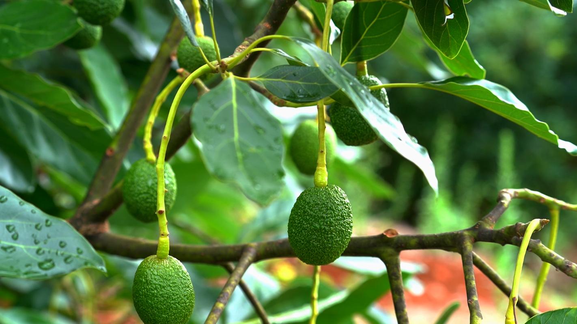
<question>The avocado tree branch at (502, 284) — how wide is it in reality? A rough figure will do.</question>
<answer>1 cm</answer>
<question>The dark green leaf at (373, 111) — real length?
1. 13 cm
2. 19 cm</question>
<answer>2.</answer>
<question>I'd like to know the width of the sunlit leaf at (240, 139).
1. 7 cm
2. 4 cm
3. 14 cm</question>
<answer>1.</answer>
